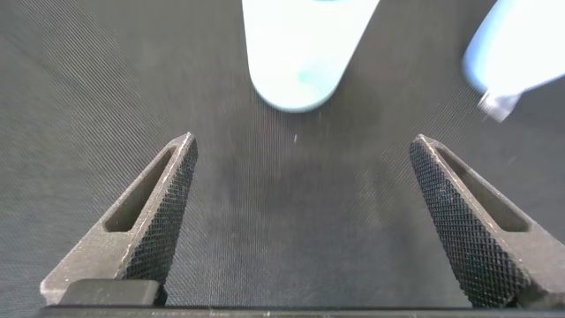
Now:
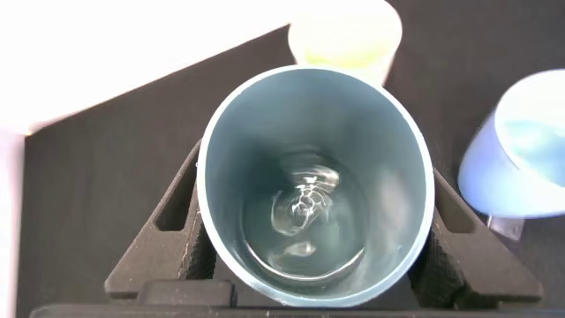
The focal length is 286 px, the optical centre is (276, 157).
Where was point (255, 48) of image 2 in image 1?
out of view
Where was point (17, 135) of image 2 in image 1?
out of view
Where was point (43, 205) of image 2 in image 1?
out of view
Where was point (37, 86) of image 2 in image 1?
out of view
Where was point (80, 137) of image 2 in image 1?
out of view
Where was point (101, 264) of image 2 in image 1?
[15, 40]
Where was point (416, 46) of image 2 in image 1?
out of view
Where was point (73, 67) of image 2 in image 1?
out of view
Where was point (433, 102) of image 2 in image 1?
out of view
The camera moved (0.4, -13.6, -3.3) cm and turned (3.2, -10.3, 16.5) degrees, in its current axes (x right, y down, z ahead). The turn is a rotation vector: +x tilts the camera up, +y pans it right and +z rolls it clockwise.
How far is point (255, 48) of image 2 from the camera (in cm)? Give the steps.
In image 1: out of view, so can't triangulate
Depth ≈ 35.8 cm
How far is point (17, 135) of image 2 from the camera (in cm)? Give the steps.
In image 1: out of view, so can't triangulate
Depth ≈ 39.2 cm
